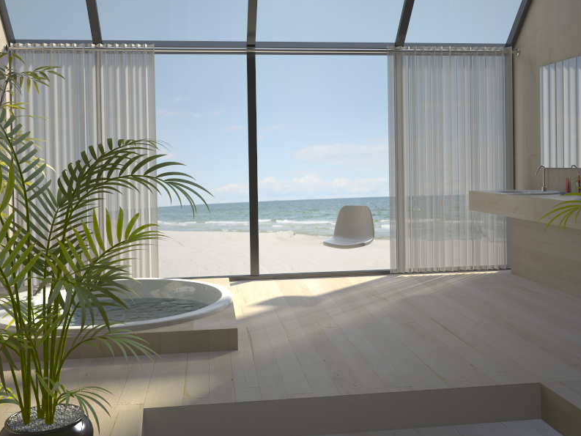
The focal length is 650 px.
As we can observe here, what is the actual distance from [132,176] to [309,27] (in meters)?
14.5

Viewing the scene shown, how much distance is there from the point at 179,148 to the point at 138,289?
35.9 ft

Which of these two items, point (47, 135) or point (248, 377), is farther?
point (47, 135)

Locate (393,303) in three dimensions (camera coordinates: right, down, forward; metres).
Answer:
(0.76, 0.63, 4.88)

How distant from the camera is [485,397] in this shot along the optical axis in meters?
3.08

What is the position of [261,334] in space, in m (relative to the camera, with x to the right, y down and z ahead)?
(-0.18, 0.72, 4.07)

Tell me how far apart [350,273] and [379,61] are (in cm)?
1090

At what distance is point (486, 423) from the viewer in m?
3.09

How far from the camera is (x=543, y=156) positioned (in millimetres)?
5555

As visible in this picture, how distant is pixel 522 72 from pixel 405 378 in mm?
3763

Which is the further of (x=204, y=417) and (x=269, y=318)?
(x=269, y=318)

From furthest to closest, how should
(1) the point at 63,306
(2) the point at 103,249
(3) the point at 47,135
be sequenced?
(3) the point at 47,135, (1) the point at 63,306, (2) the point at 103,249

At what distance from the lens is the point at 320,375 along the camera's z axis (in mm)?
3277

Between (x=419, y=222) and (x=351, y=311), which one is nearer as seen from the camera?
(x=351, y=311)

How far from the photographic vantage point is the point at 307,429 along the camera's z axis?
9.79ft

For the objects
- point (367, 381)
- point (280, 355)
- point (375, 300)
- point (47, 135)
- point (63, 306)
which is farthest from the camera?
point (47, 135)

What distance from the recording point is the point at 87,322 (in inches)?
172

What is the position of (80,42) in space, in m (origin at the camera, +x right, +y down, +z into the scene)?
(-1.83, -1.53, 5.58)

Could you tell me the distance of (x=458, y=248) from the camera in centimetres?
602

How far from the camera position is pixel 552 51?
537 centimetres

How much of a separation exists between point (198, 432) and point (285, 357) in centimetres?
79

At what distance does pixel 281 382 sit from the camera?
126 inches

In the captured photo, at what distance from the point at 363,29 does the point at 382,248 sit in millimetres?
5458
